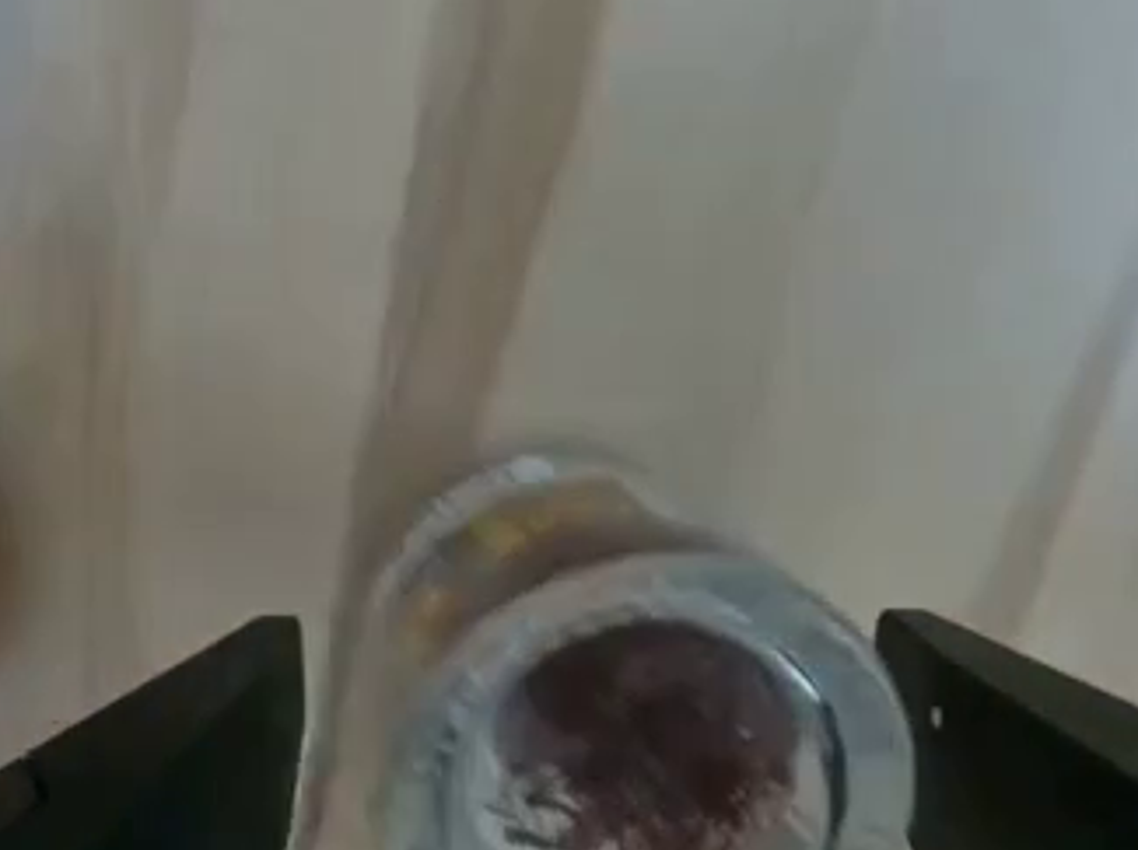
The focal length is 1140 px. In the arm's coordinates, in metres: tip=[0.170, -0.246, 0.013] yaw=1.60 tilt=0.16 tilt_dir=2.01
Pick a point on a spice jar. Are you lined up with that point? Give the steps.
Spice jar: pixel (642, 802)
Spot straight below the gripper: (609, 663)
Error right in the picture ≈ 0.001 m
Error up in the picture ≈ -0.009 m
Picture right, in the arm's axes = (cos(yaw), sin(yaw)) = (cos(1.60), sin(1.60)) = (-0.029, 1.000)
Picture up, in the arm's axes = (-sin(yaw), cos(yaw)) = (-1.000, -0.029)
Move = error right · picture right + error up · picture up = 0.001 · (-0.029, 1.000) + (-0.009) · (-1.000, -0.029) = (0.009, 0.001) m
Goal = tip + move = (0.170, -0.246) + (0.009, 0.001) = (0.179, -0.245) m
Distance to move = √(0.009² + 0.001²) = 0.009 m
Lined up (within 0.02 m)? 0.009 < 0.02, so yes
